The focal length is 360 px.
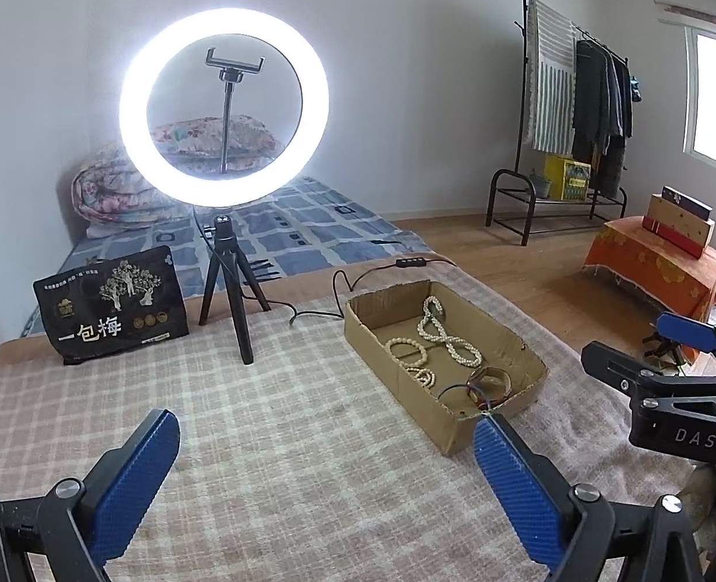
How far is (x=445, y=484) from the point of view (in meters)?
0.321

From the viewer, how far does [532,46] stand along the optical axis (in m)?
1.482

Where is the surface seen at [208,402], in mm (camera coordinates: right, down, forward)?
(-184, 137, 401)

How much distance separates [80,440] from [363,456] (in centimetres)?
34.6

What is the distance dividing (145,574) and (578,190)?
2642 mm

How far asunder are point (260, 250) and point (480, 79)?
188.0 cm

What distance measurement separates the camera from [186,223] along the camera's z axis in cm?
104.0

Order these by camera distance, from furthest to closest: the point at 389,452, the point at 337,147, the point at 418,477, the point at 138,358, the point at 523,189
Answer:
the point at 523,189, the point at 337,147, the point at 138,358, the point at 389,452, the point at 418,477

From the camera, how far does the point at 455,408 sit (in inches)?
15.91

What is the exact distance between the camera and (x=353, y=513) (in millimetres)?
289

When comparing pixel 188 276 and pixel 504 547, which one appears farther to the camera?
pixel 188 276

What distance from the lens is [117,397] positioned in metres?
0.384

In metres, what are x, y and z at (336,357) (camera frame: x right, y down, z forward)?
(-0.029, 0.093, 0.494)

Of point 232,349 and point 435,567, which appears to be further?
point 232,349

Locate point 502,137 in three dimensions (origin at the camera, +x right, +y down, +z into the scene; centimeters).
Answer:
(99.6, -104.0, 213.9)

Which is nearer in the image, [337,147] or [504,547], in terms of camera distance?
[504,547]

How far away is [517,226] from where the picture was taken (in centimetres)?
212.1

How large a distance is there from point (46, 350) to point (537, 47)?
2.371m

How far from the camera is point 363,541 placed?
0.264 m

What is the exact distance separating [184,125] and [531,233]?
75.88 inches

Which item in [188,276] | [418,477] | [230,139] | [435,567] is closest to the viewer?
[435,567]

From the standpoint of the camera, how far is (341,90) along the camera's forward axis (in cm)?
158.0

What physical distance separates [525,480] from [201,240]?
96.7 centimetres
